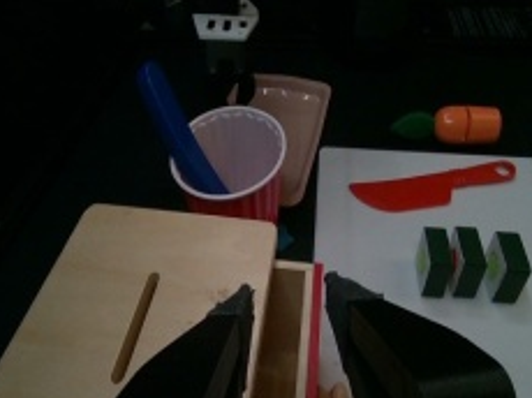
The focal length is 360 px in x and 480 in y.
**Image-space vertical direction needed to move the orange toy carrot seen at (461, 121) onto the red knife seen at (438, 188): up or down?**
down

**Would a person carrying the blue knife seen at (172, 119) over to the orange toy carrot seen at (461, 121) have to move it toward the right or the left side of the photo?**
right

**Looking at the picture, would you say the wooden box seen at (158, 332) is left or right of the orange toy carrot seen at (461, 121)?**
left

